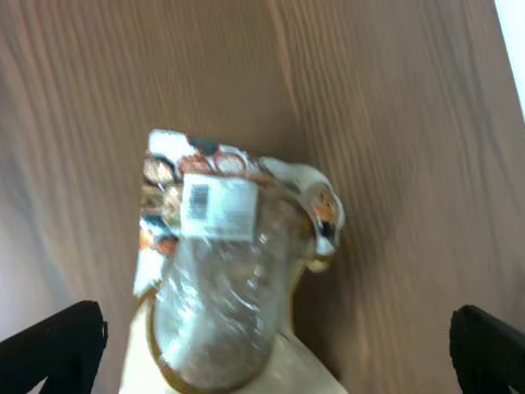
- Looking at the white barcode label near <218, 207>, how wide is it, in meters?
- Just about 0.049 meters.
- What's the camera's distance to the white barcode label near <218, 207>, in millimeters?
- Looks like 234 millimeters.
